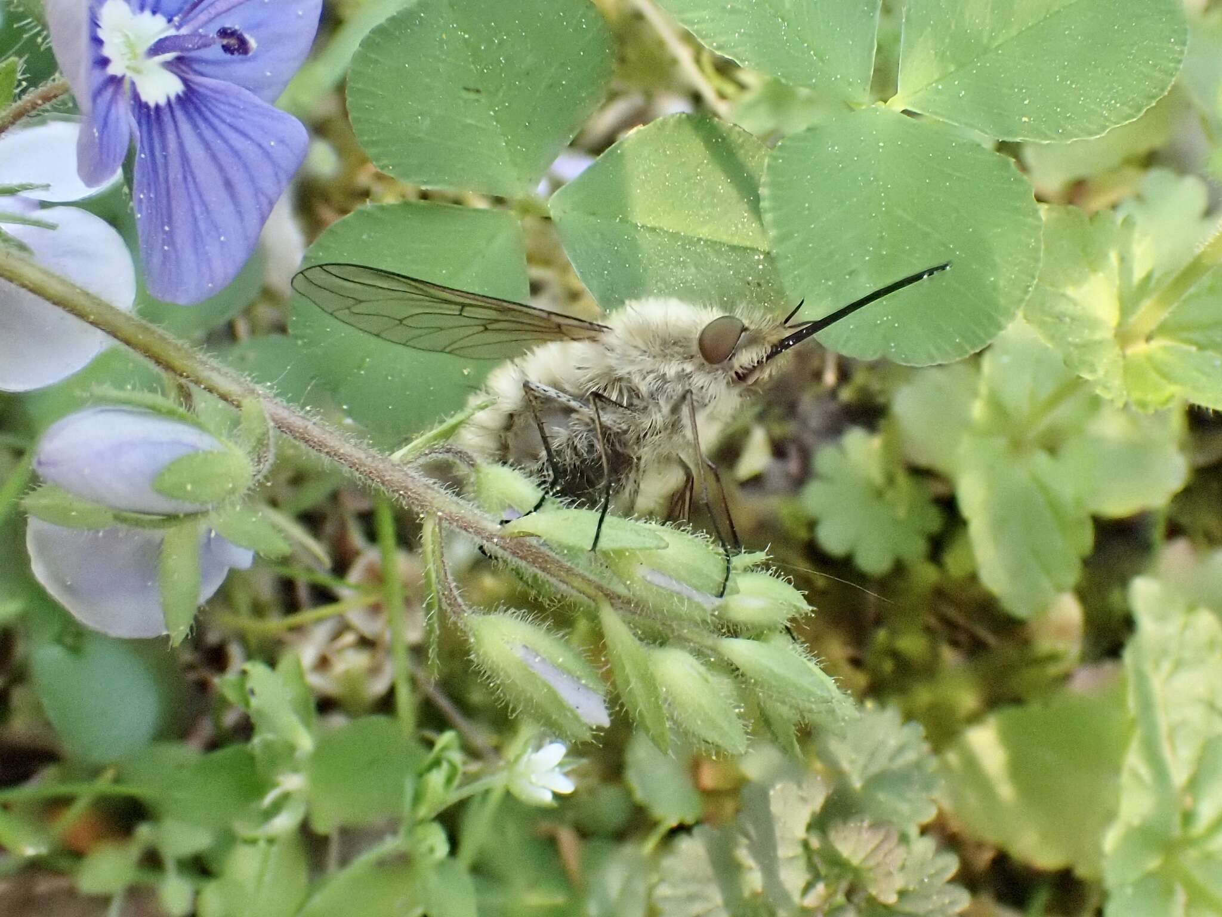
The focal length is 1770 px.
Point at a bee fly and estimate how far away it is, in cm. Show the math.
Position in the image: (587, 380)
Edge pixels: (293, 288), (944, 268)
Apparent span = √((944 - 293)² + (288 - 268)²) = 651 px
Actual span ≈ 1.8 cm
Depth = focal length · actual span / apparent span = 1770 · 1.8 / 651 = 4.9 cm
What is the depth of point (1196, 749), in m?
0.06
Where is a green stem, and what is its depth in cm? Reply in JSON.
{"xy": [396, 612], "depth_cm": 6.1}
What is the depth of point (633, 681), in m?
0.04
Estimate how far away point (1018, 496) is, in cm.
6.1
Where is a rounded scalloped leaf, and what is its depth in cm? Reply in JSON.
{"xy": [900, 231], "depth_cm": 4.9}
